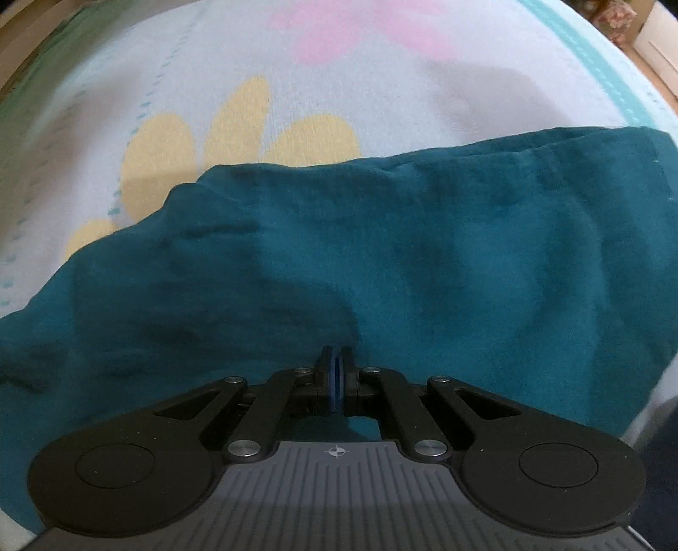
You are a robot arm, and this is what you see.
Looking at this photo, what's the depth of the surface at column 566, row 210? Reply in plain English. I'd estimate 5.9 in.
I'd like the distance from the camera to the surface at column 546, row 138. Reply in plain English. Looks like 6.8 in.
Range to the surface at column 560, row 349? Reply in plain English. Maybe 5.2 in.
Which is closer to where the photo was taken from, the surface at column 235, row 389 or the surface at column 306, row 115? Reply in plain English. That would be the surface at column 235, row 389.
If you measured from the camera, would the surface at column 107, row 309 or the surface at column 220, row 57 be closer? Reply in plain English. It looks like the surface at column 107, row 309 is nearer.
